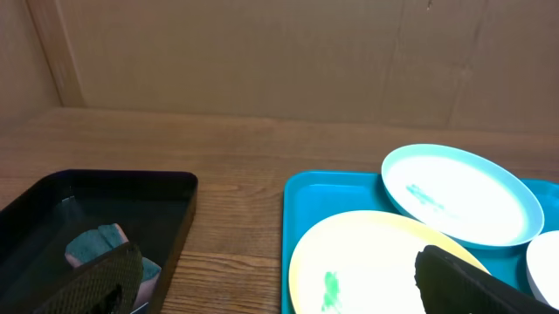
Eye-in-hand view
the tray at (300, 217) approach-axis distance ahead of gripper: 21 cm.
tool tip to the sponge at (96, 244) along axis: 13 cm.
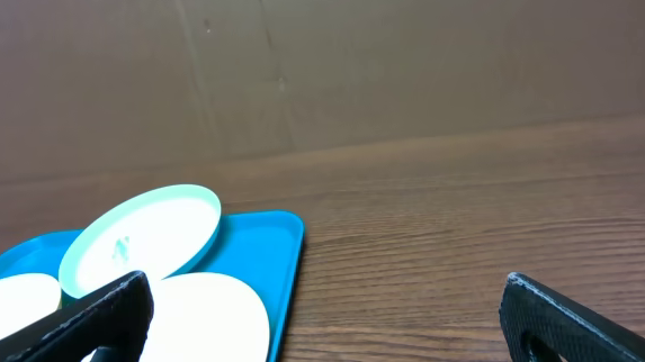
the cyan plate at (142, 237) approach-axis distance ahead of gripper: 30 cm.
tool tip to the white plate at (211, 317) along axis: 17 cm.
